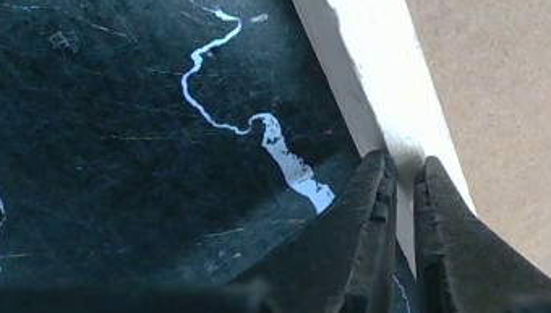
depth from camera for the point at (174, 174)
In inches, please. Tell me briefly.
The depth of the point at (174, 174) is 5.8 in.

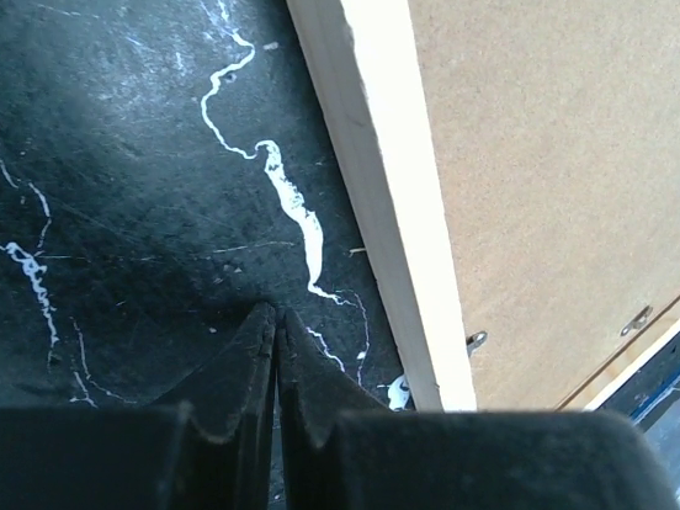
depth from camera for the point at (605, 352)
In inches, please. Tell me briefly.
The depth of the point at (605, 352) is 12.9 in.

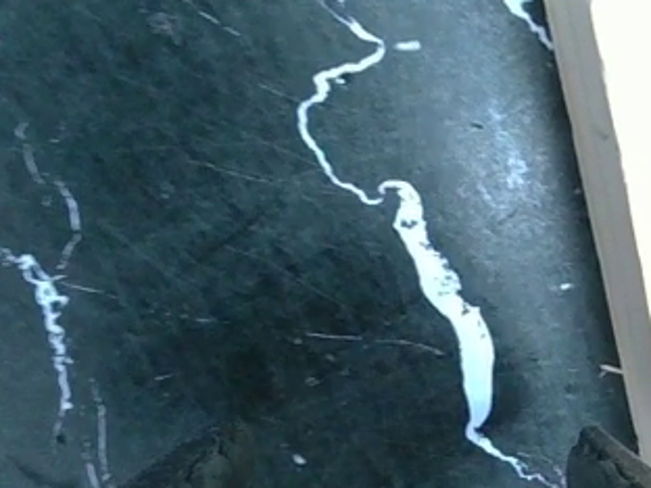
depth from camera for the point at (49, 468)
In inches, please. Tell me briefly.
The depth of the point at (49, 468) is 6.1 in.

